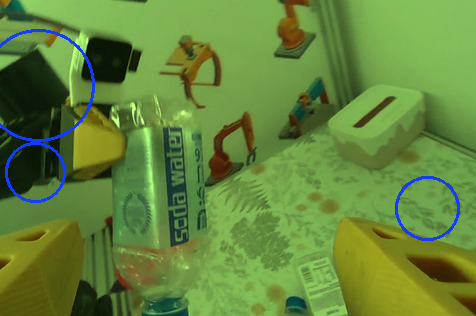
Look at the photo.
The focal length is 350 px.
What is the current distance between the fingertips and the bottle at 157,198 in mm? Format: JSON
{"answer_mm": 135}
